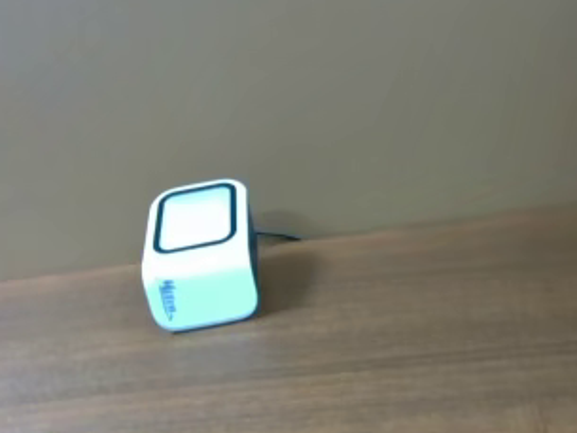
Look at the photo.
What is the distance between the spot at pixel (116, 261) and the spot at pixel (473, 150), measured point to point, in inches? 16in
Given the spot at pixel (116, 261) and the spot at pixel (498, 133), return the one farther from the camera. The spot at pixel (116, 261)
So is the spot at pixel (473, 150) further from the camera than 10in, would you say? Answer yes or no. Yes
